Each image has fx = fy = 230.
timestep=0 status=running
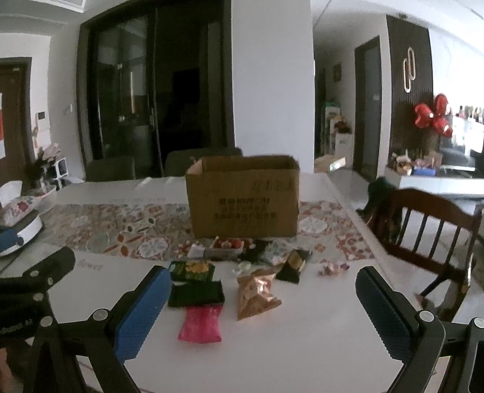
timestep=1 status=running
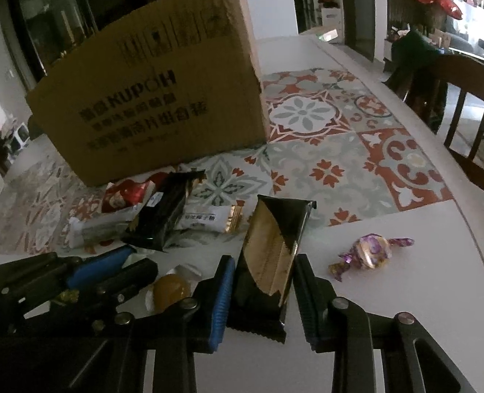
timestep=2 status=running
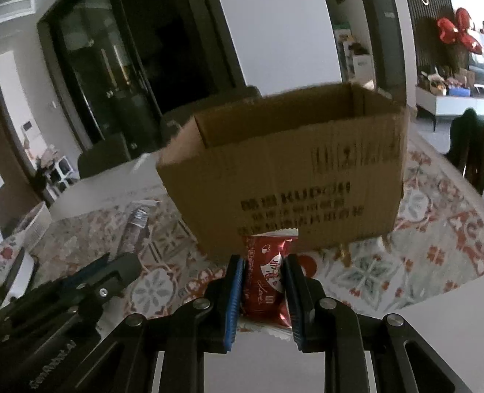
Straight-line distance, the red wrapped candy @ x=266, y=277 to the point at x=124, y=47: 1.83 m.
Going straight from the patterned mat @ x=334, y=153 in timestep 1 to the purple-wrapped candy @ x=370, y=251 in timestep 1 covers 0.10 m.
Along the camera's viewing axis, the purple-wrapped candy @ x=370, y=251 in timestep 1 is 0.11 m out.
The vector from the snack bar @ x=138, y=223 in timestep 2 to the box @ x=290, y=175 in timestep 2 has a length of 0.12 m.
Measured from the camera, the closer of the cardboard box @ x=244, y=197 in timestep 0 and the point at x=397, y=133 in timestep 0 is the cardboard box @ x=244, y=197 in timestep 0.
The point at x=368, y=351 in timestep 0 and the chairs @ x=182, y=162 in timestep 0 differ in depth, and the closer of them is the point at x=368, y=351 in timestep 0.
